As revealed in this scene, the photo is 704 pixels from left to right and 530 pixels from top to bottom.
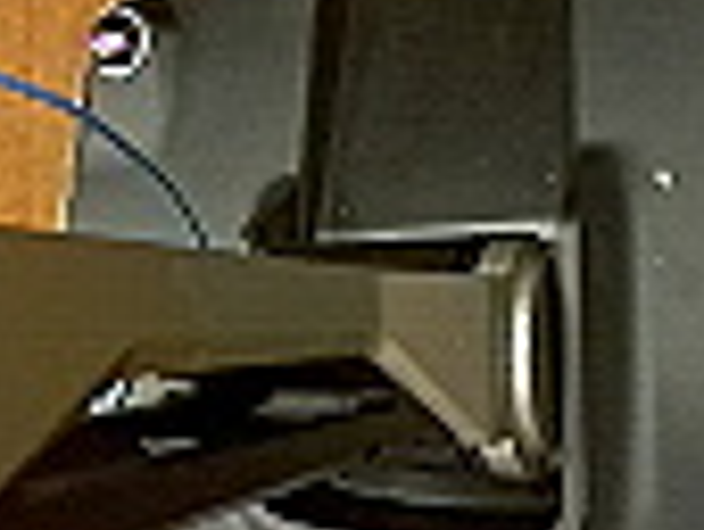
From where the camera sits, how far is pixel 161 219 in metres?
0.566

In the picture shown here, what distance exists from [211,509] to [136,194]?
415 millimetres

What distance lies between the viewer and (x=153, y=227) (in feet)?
1.865

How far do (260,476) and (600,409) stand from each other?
197 millimetres

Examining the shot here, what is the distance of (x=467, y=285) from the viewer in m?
0.303

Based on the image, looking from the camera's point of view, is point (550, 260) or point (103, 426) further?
point (550, 260)

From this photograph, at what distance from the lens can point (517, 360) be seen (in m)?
0.320

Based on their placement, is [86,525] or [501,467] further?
[501,467]

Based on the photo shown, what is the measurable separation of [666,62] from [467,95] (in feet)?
0.439

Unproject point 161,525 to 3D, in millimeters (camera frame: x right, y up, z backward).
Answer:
(-46, -65, -194)

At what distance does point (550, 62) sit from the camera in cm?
45.3

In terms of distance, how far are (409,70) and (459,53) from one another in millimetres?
38

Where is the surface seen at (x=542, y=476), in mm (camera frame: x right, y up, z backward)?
(97, -108, -373)

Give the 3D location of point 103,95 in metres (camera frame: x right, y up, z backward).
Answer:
(-0.193, 0.135, -0.622)

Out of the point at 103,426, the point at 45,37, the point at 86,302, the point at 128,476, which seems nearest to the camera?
the point at 86,302

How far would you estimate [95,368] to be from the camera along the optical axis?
16.4 centimetres

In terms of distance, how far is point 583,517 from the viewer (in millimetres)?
346

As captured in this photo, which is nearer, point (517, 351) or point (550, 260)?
point (517, 351)

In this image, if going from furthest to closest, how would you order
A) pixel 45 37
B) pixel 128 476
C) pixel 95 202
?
pixel 45 37
pixel 95 202
pixel 128 476

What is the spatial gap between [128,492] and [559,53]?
36.7 centimetres

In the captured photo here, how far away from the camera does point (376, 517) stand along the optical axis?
43.9 centimetres

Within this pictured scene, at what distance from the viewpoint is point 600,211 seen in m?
0.373

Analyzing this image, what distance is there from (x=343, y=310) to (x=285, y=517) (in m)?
0.249
